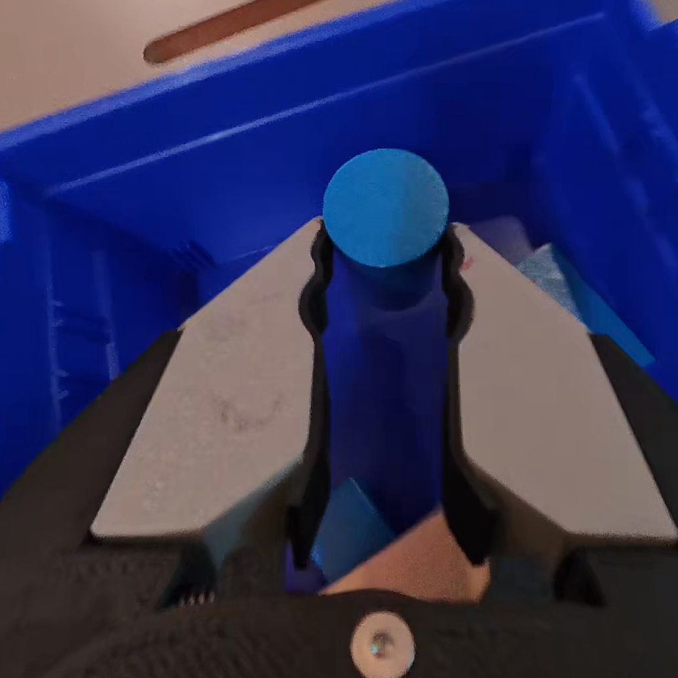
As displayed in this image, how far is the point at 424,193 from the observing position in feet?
0.390

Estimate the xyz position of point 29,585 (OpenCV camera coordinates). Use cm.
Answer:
(-3.3, 2.6, 6.6)

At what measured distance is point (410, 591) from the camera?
181 millimetres

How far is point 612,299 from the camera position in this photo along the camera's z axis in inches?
8.25

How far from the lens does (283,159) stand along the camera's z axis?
0.650 feet

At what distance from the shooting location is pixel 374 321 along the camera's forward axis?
0.234 metres

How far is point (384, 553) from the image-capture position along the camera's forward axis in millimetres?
185

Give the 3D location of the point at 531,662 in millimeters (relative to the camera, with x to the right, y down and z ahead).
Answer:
(18, 29, 51)

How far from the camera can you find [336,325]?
238 mm

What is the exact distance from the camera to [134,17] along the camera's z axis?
30.6cm

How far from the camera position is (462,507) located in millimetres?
76
